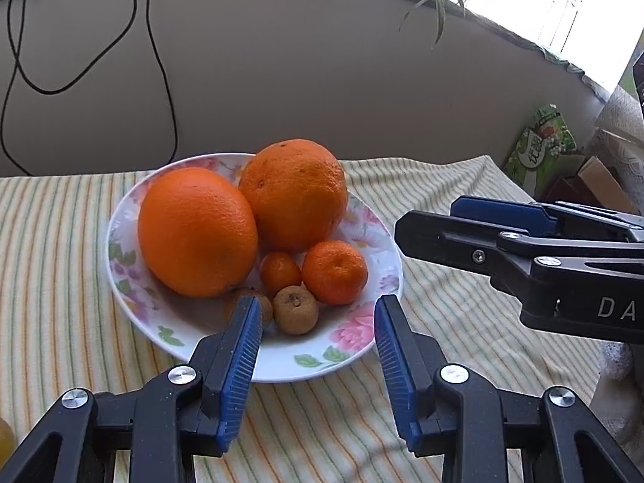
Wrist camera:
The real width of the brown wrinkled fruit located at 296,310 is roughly 2.4 cm.
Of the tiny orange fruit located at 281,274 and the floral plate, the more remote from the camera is the tiny orange fruit.
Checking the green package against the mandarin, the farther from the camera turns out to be the green package.
